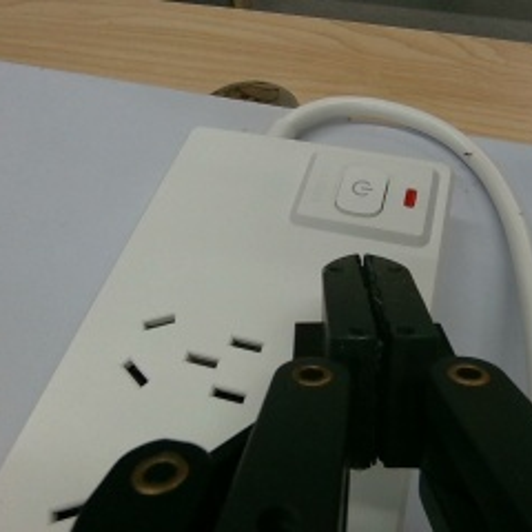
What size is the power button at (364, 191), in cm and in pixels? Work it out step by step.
Actual size ≈ 1.3 cm
Edges: (339, 185), (384, 196)
Size in pixels = √((384 − 339)² + (196 − 185)²) = 46 px
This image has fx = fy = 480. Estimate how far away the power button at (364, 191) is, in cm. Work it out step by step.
Depth = focal length × actual size ÷ size in pixels = 480 × 1.3 ÷ 46 = 13.6 cm
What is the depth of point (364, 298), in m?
0.09
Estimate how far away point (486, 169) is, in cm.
16.8
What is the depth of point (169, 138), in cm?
19.1
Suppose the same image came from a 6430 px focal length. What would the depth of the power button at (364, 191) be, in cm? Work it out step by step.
Depth = focal length × actual size ÷ size in pixels = 6430 × 1.3 ÷ 46 = 181.7 cm
